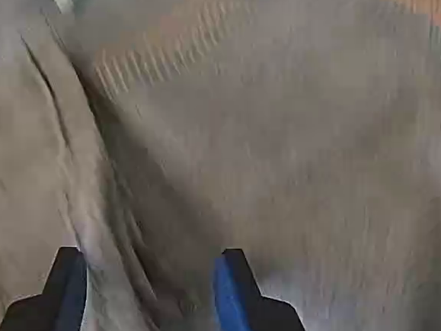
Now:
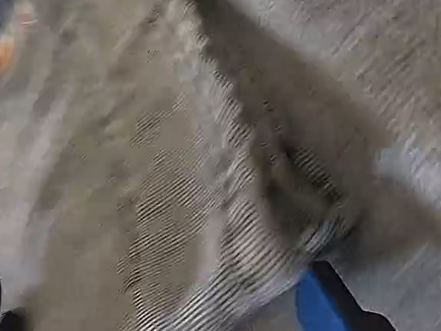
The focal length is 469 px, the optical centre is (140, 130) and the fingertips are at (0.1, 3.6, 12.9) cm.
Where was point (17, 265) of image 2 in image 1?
out of view
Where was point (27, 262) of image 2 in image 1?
out of view
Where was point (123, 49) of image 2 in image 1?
[17, 148]
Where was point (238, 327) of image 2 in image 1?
out of view
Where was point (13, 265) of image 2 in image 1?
out of view
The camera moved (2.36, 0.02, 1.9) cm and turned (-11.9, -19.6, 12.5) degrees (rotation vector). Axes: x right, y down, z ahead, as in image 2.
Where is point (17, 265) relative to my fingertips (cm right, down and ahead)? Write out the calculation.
Same point in image 1: out of view, so can't triangulate
Estimated depth ≈ 24.2 cm
Right of the camera ≈ -6.7 cm
Down from the camera ≈ 7.3 cm
From the fingertips = (right, down, depth) - fingertips = (-6.7, 7.3, 24.2) - (0.1, 3.6, 12.9) = (-6.8, 3.7, 11.3) cm
Would closing now pinch that exact spot? no
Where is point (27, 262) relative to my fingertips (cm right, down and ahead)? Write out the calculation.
Same point in image 1: out of view, so can't triangulate
Estimated depth ≈ 23.3 cm
Right of the camera ≈ -5.9 cm
Down from the camera ≈ 6.9 cm
From the fingertips = (right, down, depth) - fingertips = (-5.9, 6.9, 23.3) - (0.1, 3.6, 12.9) = (-6.0, 3.3, 10.4) cm
Would closing now pinch that exact spot? no
